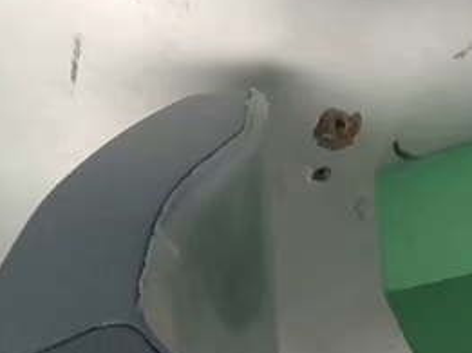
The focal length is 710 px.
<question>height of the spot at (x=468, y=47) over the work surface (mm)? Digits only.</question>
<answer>0</answer>
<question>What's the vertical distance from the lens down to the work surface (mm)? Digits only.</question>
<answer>140</answer>
